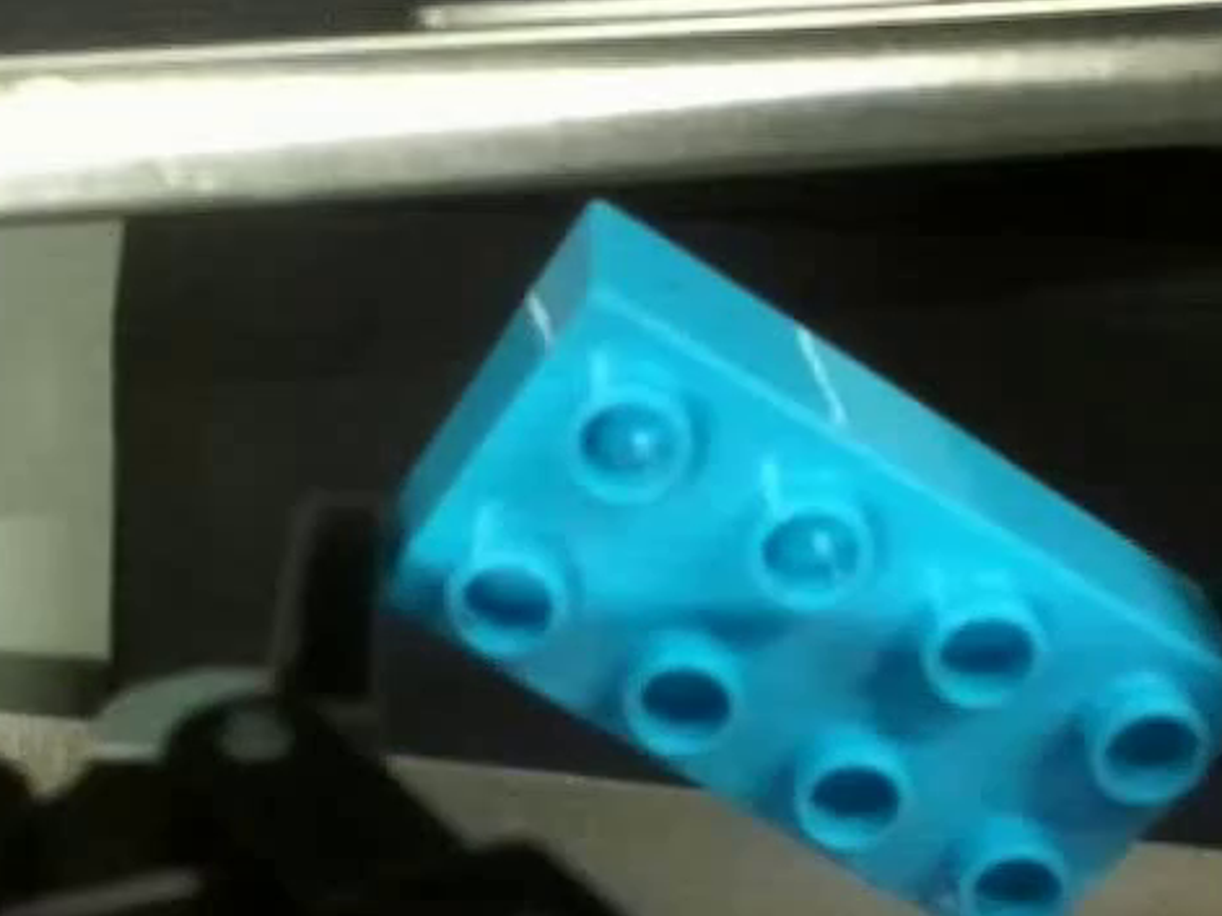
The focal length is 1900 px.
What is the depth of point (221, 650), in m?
0.28
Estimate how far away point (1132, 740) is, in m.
0.15
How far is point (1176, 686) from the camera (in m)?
0.15
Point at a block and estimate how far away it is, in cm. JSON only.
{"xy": [743, 561], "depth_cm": 14.6}
